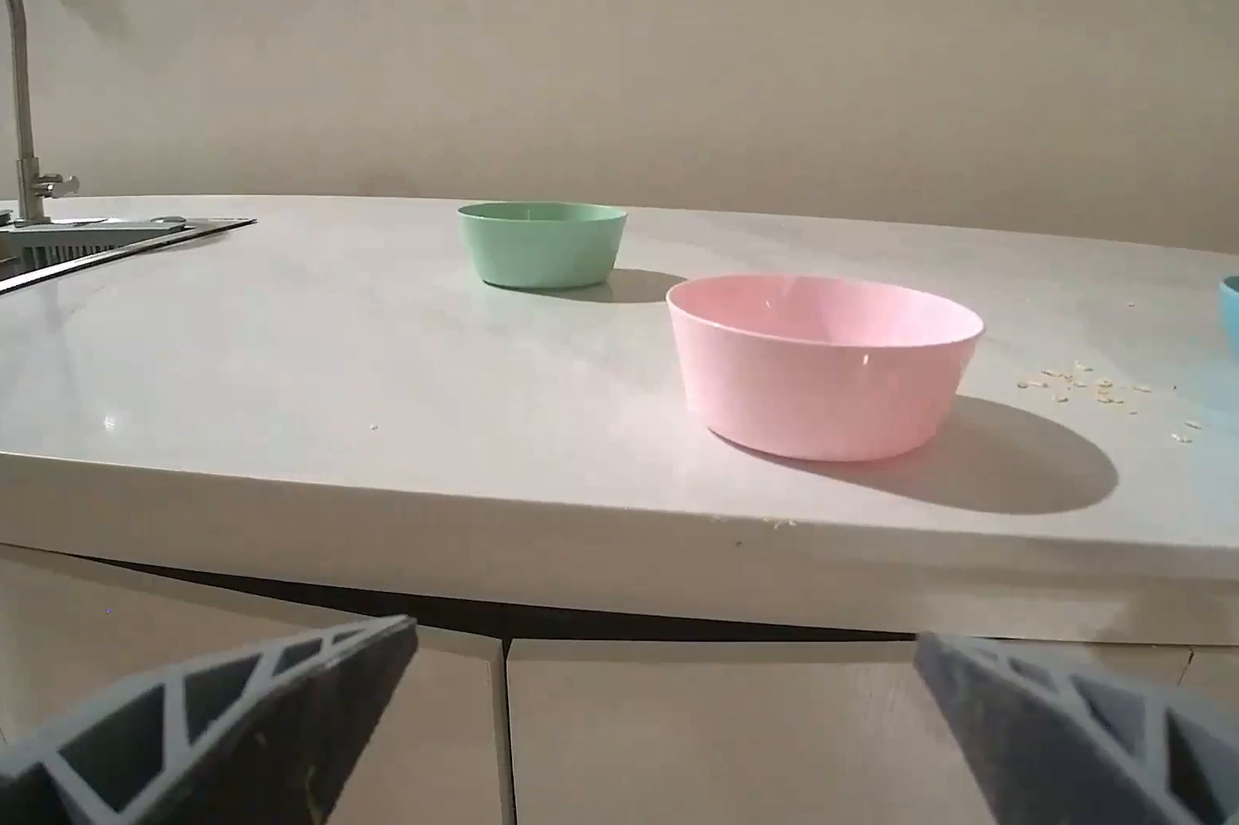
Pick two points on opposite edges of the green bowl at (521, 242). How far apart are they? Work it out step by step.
True size ~ 10.1 cm
Edges: (466, 245), (618, 245)
Size in the image = 618 - 466 = 152 px
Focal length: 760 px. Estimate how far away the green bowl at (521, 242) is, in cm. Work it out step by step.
Depth = focal length * true size / size in the image = 760 * 10.1 / 152 = 50.5 cm
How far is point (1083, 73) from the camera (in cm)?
103.0
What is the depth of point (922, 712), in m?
0.260
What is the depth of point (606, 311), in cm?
47.3
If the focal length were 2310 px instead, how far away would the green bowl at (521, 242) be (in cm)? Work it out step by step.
Depth = focal length * true size / size in the image = 2310 * 10.1 / 152 = 153.5 cm
